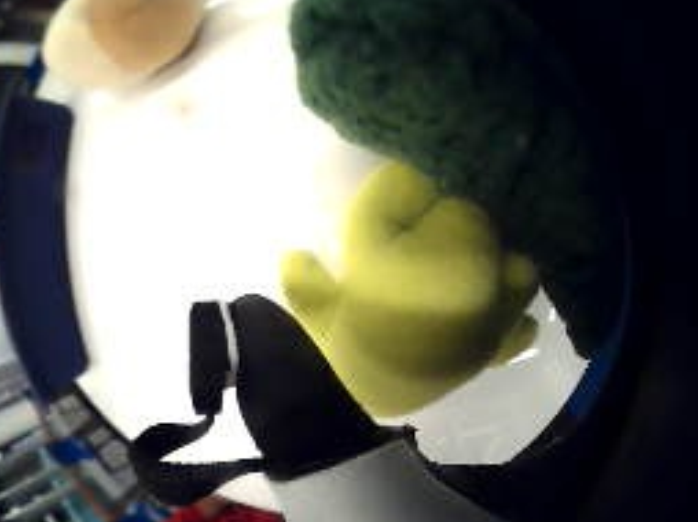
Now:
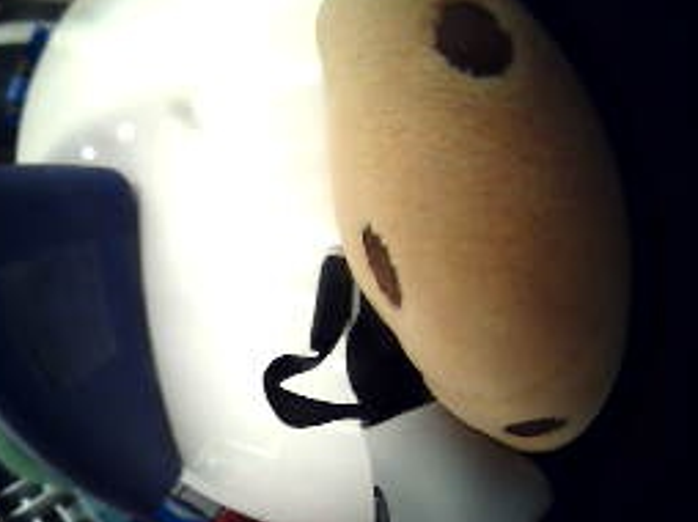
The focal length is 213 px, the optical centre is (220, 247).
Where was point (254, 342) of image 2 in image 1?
[95, 162]
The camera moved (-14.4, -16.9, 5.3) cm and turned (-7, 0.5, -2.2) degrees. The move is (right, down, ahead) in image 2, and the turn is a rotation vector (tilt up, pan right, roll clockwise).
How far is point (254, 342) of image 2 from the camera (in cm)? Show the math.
Same point in image 1: (95, 162)
Lens distortion: too large to triangulate
Depth ≈ 12.0 cm
